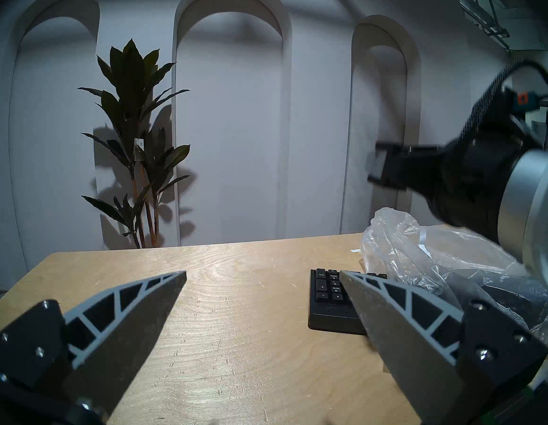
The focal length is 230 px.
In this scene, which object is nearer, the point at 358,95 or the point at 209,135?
the point at 209,135

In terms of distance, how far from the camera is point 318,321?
0.27 m

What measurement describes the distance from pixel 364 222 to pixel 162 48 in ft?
7.11

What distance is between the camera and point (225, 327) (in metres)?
0.27

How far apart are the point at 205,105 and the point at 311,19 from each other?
989 millimetres

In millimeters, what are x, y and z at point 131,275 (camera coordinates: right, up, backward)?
(-242, -108, -364)

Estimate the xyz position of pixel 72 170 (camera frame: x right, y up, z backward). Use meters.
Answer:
(-1.400, 0.288, -1.383)

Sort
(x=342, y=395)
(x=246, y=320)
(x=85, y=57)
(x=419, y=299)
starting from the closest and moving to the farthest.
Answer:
(x=419, y=299), (x=342, y=395), (x=246, y=320), (x=85, y=57)

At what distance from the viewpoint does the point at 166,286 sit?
9.5 centimetres

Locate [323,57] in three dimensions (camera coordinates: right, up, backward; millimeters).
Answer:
(368, 1129, -1562)

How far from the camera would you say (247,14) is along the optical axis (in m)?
1.50

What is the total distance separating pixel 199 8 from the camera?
139.1 centimetres

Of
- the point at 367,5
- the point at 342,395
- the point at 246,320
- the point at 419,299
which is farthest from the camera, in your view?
the point at 367,5

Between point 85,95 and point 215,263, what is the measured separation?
1.70m

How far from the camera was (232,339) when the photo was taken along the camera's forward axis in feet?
0.82

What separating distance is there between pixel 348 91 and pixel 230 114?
91.4 centimetres

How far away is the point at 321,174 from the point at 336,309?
5.175ft

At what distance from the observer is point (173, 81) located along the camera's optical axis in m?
1.42

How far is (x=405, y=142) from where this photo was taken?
2.12 metres

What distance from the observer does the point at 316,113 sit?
1.65 metres

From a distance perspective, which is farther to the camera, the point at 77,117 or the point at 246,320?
the point at 77,117

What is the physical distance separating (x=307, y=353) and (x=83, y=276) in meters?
0.38

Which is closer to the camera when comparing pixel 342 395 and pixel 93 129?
pixel 342 395
